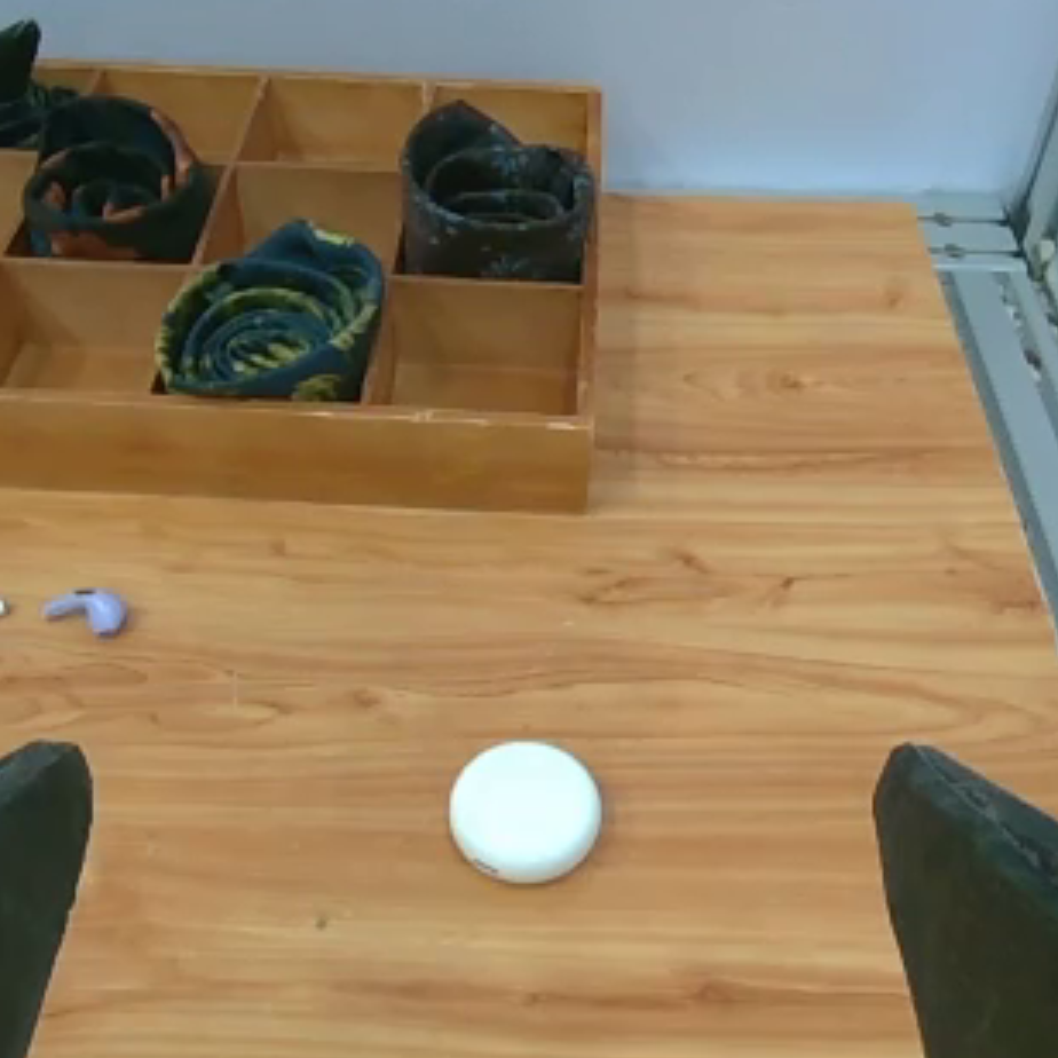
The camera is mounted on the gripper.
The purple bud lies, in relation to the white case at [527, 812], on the left side of it in the image.
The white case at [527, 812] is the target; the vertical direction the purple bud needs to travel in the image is down.
